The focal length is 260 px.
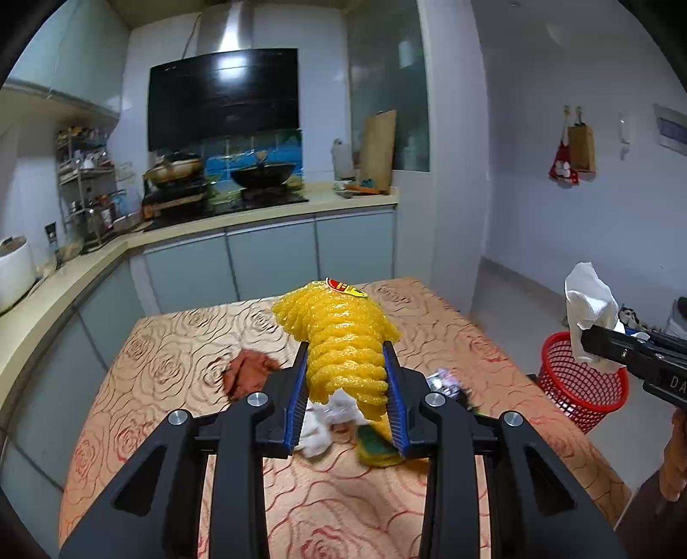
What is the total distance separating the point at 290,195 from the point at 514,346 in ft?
4.910

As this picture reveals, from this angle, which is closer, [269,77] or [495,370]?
[495,370]

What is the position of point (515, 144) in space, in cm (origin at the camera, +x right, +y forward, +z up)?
(144.3, 164.2, 118.3)

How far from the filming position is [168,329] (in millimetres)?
437

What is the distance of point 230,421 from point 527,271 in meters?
2.460

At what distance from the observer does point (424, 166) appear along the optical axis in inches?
36.33

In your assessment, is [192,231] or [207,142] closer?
[192,231]

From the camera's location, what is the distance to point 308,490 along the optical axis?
19.5cm

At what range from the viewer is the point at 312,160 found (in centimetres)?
146.0

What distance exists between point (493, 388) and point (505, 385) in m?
0.019

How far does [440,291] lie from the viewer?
3.667 ft

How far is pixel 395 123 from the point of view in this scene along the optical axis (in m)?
1.002

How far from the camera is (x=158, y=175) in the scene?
873mm

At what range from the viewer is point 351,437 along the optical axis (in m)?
0.254

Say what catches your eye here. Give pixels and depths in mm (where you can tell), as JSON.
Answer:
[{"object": "green scrap", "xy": [378, 443], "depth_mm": 210}, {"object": "brown crumpled paper", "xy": [249, 372], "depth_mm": 292}, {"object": "yellow foam fruit net", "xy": [344, 340]}]

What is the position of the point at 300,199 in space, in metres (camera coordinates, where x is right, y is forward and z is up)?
(-0.188, 1.113, 0.378)

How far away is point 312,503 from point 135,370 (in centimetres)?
35.8

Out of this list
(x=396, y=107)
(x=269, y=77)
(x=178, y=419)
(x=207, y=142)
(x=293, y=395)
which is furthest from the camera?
(x=207, y=142)
